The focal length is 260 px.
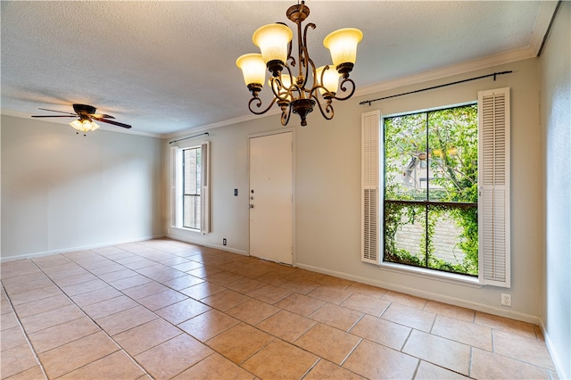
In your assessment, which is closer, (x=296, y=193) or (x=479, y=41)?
(x=479, y=41)

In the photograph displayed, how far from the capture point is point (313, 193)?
12.5 ft

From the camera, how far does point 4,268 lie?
3953 millimetres

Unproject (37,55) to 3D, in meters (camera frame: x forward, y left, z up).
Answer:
(2.46, 2.35, 1.27)

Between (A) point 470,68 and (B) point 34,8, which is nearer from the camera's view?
(B) point 34,8

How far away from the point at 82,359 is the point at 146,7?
2567 mm

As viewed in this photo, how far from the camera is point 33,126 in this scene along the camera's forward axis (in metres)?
4.52

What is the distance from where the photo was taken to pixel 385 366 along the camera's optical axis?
1.84 meters

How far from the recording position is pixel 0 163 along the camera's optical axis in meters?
4.23

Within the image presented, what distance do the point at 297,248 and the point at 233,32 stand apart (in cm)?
296

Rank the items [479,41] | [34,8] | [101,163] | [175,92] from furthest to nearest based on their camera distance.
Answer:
[101,163], [175,92], [479,41], [34,8]

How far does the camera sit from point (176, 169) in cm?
603

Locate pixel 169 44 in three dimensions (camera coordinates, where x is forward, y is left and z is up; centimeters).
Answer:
(226, 101, 127)

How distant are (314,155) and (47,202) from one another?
4875 millimetres

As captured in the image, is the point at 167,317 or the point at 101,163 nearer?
the point at 167,317

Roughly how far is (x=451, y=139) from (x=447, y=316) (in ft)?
6.04

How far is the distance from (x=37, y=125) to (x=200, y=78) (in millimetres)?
3716

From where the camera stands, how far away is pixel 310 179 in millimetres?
3828

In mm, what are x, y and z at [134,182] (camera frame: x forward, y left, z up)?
(5883, 3427, 172)

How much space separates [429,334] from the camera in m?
2.21

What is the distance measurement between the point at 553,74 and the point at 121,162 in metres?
6.68

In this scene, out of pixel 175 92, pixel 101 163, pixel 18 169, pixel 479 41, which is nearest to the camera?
pixel 479 41

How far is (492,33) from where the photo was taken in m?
2.13
